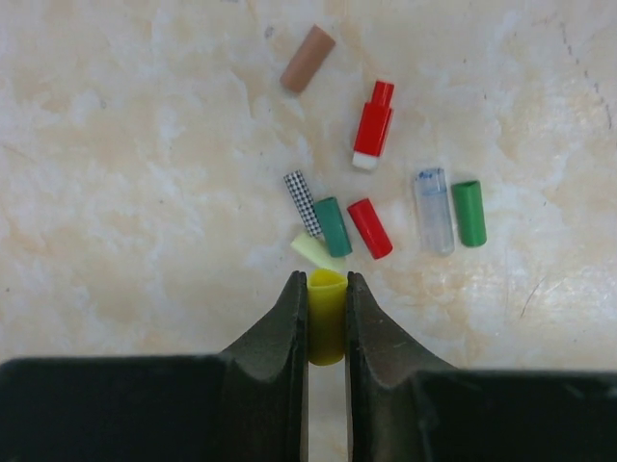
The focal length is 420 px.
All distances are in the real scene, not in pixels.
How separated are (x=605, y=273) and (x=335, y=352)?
14.7 centimetres

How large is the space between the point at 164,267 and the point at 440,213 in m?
0.171

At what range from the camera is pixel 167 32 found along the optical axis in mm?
219

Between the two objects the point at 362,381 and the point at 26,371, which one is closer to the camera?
the point at 26,371

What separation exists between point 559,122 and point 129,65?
0.220 metres

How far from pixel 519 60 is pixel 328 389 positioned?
206 mm

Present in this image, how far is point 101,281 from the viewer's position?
28.6 centimetres

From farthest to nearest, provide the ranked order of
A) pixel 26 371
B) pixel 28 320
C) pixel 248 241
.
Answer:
1. pixel 28 320
2. pixel 248 241
3. pixel 26 371

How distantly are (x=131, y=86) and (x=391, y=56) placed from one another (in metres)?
0.144

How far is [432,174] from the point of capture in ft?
0.630

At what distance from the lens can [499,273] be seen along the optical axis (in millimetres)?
204

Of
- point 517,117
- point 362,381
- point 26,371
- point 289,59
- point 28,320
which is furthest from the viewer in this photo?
point 28,320

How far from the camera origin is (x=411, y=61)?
188mm

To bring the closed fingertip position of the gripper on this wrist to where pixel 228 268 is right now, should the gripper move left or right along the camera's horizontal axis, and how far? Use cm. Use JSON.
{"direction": "left", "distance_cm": 5.5}

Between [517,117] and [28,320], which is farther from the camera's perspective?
[28,320]

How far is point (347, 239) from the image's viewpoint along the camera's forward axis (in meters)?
0.213

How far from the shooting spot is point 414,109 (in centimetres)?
19.3

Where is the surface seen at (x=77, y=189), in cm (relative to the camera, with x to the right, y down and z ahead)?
(-14.5, -2.6, 26.8)

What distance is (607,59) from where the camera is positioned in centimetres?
16.4

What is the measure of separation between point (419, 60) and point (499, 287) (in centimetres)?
11.8

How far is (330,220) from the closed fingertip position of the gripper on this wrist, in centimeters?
6.8

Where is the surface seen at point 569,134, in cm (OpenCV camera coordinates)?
(11.5, -4.3, 17.6)

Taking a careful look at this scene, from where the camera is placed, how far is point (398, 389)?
4.3cm

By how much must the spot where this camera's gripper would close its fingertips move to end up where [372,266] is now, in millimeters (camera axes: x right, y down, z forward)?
(27, 0, 74)

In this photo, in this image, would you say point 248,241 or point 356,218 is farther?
point 248,241

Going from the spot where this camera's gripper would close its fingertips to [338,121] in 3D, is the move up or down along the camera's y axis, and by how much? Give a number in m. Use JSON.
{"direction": "up", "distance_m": 0.073}

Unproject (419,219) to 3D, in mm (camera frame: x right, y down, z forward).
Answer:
(55, -5, 202)
